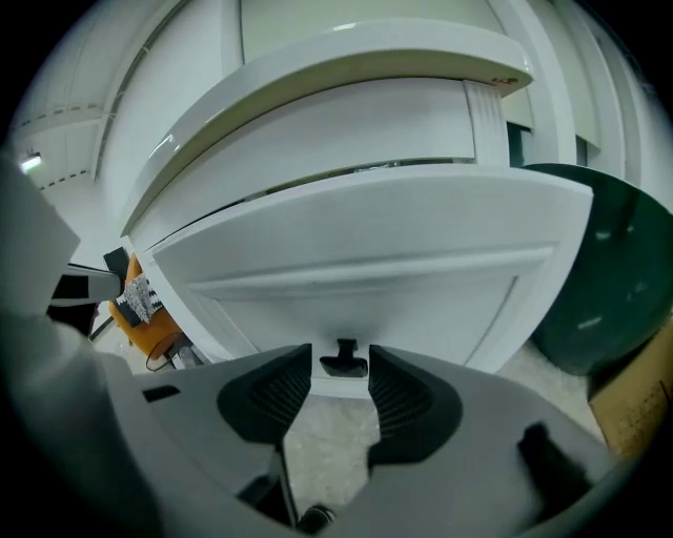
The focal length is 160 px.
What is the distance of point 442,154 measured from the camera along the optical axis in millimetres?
128

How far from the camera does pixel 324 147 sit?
147 millimetres

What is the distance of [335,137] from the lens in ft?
0.459

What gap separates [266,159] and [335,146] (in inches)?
3.39

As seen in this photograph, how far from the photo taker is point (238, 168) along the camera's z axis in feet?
0.561

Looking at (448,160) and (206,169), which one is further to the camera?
(206,169)

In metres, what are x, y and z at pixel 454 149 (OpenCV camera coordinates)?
(0.123, -0.126, 0.122)

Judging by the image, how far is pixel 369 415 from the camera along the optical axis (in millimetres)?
446

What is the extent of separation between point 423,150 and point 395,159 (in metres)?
0.031

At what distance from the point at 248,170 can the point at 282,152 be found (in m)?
0.054

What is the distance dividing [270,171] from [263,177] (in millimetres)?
13

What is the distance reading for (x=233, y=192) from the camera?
0.189m

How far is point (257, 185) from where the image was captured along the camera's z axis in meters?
0.180

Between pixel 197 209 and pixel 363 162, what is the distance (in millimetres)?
278

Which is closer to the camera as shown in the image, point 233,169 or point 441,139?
point 441,139

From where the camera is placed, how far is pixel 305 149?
15.1 centimetres

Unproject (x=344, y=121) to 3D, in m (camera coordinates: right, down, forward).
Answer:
(0.006, -0.153, 0.130)

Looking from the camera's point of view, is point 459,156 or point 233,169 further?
point 233,169

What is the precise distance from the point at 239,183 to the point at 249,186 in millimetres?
19

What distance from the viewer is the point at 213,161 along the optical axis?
0.551 ft

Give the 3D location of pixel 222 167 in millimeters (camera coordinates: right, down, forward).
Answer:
(-163, -142, 172)
